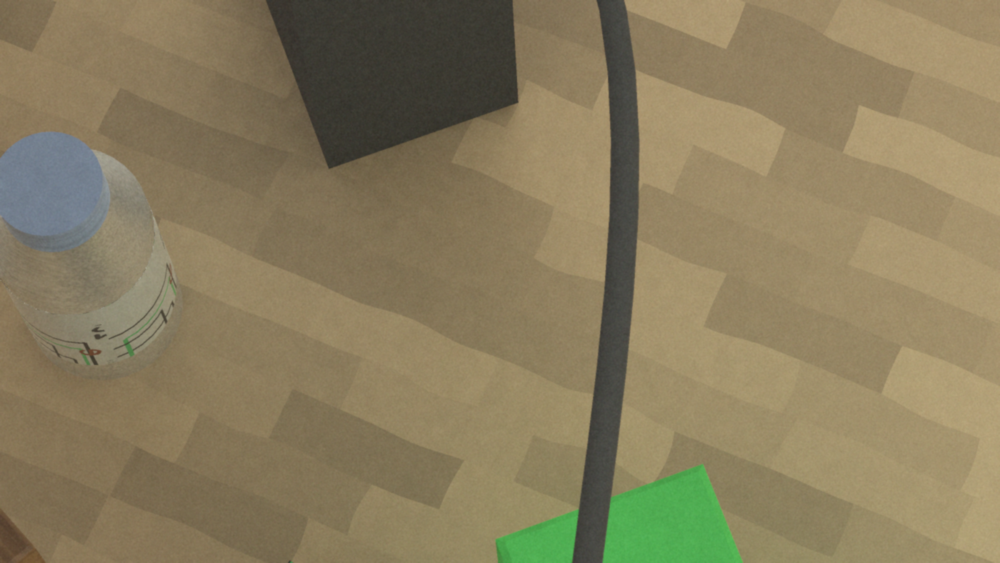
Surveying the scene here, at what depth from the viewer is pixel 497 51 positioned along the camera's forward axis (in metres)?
0.871

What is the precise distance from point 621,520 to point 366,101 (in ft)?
0.554

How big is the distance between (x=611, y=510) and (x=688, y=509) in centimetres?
2.0

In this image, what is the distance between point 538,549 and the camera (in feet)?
2.515

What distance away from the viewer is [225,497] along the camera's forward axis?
0.876 meters

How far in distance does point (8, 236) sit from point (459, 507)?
158 mm

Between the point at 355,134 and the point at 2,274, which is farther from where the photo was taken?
the point at 355,134

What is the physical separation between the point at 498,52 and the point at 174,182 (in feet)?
0.368

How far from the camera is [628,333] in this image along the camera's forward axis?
2.140ft

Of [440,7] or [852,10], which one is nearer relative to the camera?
[440,7]

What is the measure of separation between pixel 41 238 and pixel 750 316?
0.220 meters

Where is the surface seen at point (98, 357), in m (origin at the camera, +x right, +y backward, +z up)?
(-0.117, -0.869, -0.022)

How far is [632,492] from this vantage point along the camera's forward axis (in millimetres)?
772

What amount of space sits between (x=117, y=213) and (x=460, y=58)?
11.6cm

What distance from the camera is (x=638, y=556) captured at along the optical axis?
0.765m

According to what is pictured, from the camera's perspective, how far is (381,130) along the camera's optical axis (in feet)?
2.935

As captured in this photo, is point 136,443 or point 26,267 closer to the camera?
point 26,267

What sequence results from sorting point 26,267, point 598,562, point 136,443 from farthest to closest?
point 136,443 → point 26,267 → point 598,562

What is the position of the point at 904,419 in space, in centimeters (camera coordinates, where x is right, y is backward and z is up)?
(11.9, -87.9, -4.1)

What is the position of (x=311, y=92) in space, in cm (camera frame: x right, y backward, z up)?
(-5.4, -85.1, 5.4)

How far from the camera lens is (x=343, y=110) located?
871mm

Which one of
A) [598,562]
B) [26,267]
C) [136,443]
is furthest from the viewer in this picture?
[136,443]

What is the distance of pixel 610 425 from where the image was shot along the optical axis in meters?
0.643
